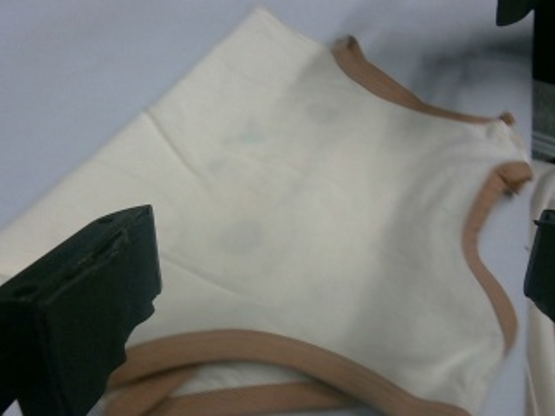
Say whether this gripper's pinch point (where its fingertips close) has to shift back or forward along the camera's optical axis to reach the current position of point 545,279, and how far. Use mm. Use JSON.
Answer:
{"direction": "back", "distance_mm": 37}

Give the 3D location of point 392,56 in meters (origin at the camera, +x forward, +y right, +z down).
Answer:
(0.311, 0.098, -0.128)

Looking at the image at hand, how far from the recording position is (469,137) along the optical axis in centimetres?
24.8

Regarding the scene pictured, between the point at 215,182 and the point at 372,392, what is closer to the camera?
the point at 372,392

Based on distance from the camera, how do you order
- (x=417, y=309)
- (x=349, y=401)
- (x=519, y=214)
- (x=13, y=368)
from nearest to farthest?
1. (x=13, y=368)
2. (x=349, y=401)
3. (x=417, y=309)
4. (x=519, y=214)

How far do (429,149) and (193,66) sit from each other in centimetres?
18.2

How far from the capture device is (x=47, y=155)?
0.743 feet

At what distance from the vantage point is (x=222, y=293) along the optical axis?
0.175m

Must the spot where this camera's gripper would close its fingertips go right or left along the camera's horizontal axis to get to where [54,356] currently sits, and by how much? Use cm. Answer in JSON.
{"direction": "left", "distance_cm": 5.3}

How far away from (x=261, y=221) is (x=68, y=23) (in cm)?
25.5

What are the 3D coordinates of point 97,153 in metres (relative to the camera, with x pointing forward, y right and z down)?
(0.229, -0.104, -0.032)

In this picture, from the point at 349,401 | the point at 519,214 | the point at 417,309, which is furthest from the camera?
the point at 519,214

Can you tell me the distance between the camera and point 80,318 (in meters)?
0.066

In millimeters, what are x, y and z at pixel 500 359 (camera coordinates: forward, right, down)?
(160, 99, 68)

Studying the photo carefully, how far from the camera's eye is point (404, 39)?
0.331 m

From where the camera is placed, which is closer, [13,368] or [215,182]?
[13,368]

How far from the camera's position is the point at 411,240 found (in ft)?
0.635

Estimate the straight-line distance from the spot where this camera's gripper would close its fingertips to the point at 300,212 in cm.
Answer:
9.3

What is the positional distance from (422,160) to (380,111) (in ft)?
0.171

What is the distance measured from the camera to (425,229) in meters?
0.198

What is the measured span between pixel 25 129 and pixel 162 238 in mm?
123

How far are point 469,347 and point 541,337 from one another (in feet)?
0.145

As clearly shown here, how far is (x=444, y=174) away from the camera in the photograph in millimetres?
225

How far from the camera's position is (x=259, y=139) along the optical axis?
240mm

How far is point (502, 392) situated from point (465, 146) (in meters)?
0.154

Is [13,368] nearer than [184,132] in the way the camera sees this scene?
Yes

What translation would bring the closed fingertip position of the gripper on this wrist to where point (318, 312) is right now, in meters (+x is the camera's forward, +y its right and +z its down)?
(0.057, 0.000, 0.040)
